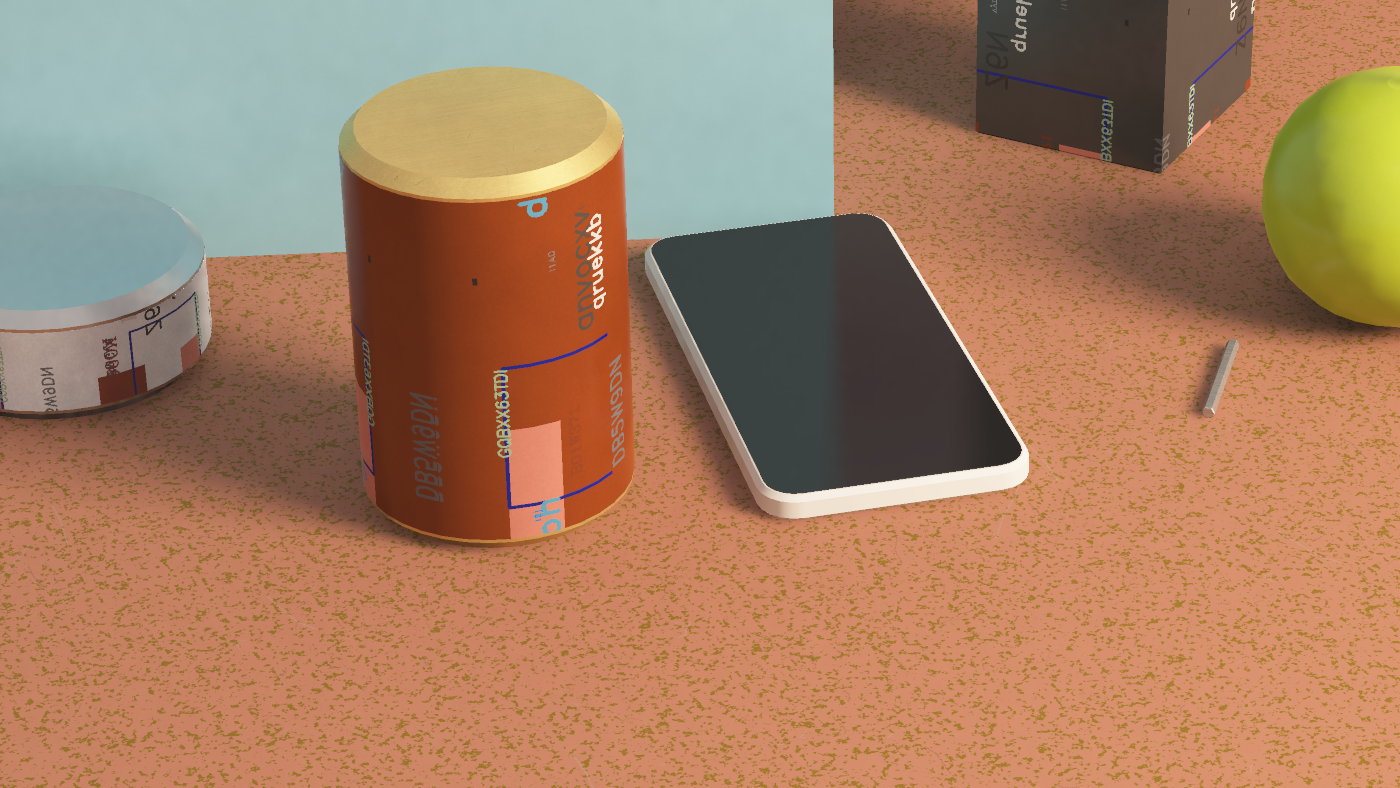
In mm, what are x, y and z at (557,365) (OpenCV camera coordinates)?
(-37, -7, 1031)

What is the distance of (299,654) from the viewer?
1.01 metres

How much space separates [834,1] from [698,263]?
0.689 ft

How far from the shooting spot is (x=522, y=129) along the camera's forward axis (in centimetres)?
102.6

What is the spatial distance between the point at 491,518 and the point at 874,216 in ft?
0.68

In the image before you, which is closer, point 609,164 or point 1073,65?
point 609,164

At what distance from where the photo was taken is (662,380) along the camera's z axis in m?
1.13

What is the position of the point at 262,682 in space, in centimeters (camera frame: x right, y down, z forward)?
(-11.0, 7.3, 100.4)

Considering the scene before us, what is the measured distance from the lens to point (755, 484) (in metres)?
1.07

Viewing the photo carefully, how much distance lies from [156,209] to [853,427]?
0.720 feet

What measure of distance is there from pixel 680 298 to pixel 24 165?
7.95 inches

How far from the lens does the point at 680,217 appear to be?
120.6 centimetres

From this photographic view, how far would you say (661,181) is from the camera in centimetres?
120.0

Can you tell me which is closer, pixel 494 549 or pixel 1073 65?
pixel 494 549

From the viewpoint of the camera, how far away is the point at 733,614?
102.7 centimetres

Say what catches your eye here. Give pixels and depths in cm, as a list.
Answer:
- can [489,304]: 101.6 cm
- phone [832,367]: 112.1 cm

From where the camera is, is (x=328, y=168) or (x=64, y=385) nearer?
(x=64, y=385)

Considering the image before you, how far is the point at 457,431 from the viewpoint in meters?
1.03
